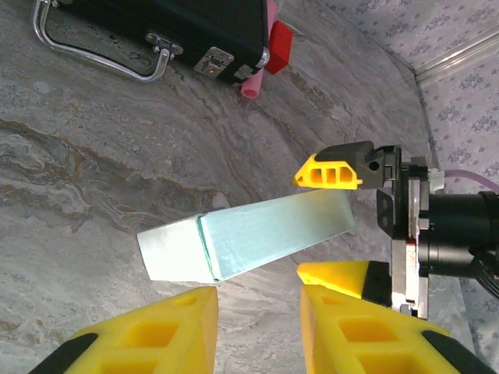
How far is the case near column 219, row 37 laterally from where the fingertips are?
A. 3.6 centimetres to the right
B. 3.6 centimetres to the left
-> B
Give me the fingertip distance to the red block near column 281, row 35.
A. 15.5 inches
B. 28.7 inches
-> A
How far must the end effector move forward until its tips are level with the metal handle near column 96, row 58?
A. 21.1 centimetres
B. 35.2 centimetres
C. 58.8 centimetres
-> A
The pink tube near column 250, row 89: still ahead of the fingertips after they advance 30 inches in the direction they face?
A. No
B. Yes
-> A
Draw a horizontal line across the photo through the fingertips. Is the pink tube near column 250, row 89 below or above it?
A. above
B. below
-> A
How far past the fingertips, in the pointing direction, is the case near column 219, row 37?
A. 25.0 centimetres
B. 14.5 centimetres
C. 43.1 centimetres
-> A
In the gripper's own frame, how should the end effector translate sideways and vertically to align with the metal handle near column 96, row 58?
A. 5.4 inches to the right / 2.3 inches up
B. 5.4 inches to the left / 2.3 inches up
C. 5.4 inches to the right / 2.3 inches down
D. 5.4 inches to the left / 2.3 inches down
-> B
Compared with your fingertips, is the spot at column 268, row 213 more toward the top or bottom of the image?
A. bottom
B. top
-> B
